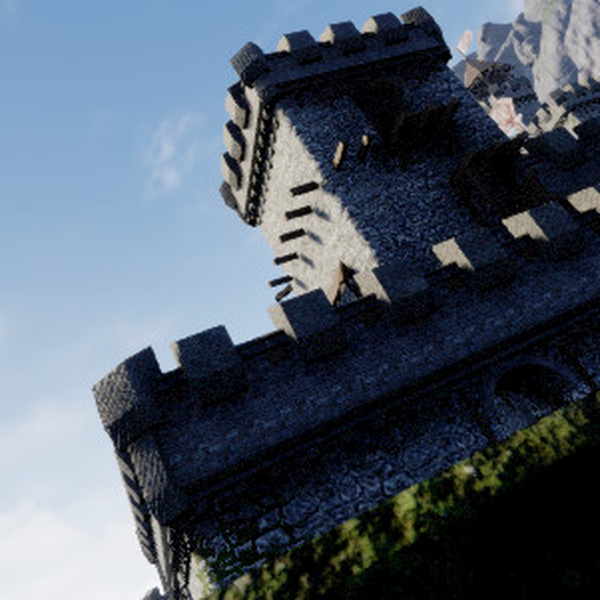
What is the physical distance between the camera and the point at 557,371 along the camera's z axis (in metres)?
19.1

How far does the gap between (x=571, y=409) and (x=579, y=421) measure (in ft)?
0.09

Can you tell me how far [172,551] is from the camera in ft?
60.3

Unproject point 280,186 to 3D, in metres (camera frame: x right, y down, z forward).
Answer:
(-1.11, -5.88, 32.20)

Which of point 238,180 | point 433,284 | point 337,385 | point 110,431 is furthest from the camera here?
point 238,180

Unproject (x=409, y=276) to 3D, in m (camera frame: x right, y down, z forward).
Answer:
(3.15, -0.75, 18.76)

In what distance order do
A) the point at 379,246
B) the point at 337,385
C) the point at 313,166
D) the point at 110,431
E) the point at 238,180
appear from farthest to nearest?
the point at 238,180, the point at 313,166, the point at 379,246, the point at 337,385, the point at 110,431

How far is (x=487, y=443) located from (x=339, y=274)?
11.6m

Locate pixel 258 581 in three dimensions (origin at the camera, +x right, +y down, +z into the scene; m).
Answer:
(-0.05, 0.29, 0.69)

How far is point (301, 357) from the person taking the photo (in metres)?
17.4

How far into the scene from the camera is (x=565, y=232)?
20.5 meters

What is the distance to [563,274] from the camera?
66.7 ft

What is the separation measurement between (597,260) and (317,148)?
12.7m

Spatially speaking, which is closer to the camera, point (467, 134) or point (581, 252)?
point (581, 252)

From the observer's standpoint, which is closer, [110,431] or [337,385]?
[110,431]

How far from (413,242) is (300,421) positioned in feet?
39.7

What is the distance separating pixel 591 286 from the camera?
20288 mm

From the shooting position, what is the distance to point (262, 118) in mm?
30299

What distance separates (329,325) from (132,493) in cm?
918

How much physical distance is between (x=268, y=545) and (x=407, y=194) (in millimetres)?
16704

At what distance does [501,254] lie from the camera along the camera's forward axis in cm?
1968

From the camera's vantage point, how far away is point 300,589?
2.19 ft
